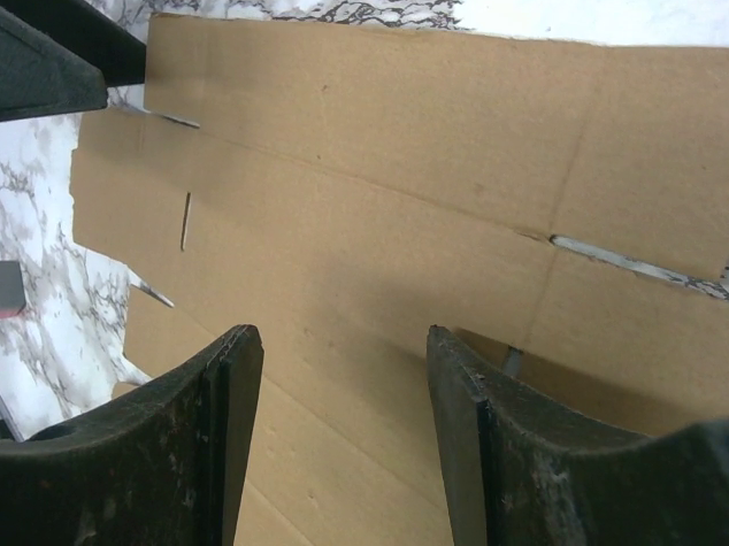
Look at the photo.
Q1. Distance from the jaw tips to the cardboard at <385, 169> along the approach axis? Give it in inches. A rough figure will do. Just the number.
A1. 2

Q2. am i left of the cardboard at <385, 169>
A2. Yes

